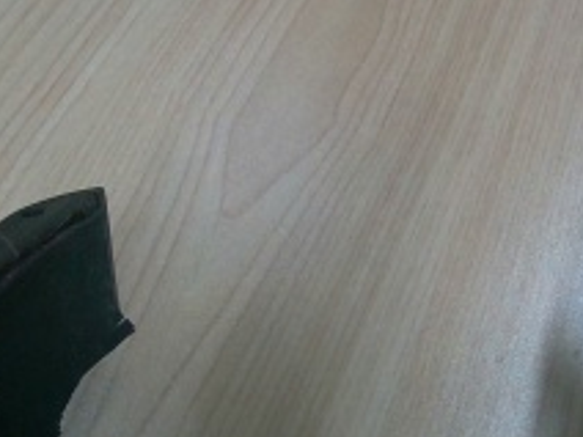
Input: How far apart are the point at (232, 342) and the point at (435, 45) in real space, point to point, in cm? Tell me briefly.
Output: distance from the point at (232, 342) to the point at (435, 45) is roughly 8.9 centimeters
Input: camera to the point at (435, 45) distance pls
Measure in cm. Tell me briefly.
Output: The camera sees the point at (435, 45) at a depth of 14.9 centimeters.
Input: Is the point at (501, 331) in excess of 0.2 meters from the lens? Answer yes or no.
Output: No
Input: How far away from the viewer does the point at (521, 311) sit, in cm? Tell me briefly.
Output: The depth of the point at (521, 311) is 11.7 centimeters.
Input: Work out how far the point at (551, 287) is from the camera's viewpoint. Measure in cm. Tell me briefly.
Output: From where the picture was taken, the point at (551, 287) is about 11.8 centimeters away.
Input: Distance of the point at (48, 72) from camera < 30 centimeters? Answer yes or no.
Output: Yes
